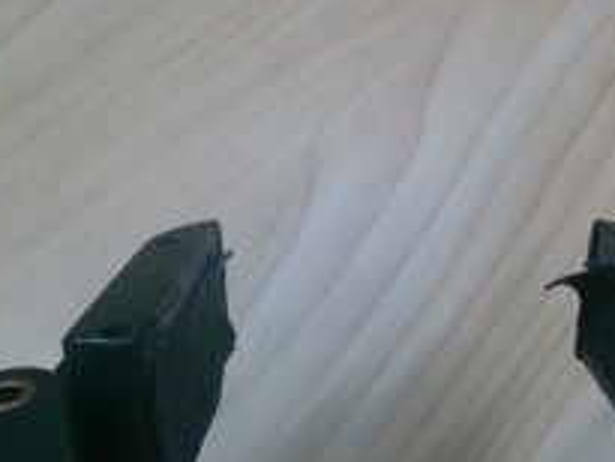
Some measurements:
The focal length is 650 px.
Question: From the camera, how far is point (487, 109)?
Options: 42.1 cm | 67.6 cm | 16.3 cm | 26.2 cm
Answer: 16.3 cm

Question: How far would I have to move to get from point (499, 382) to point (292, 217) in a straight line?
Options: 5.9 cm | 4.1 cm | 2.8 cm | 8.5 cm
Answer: 5.9 cm

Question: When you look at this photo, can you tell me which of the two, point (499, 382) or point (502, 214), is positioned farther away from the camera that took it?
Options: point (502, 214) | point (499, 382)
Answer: point (502, 214)

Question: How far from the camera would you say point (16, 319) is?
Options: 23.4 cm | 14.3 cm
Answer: 14.3 cm

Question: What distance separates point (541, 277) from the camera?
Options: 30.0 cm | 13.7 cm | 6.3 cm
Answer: 13.7 cm

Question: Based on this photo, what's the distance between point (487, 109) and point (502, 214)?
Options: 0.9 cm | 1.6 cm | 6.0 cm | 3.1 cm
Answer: 3.1 cm

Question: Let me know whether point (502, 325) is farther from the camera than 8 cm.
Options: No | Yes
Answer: Yes

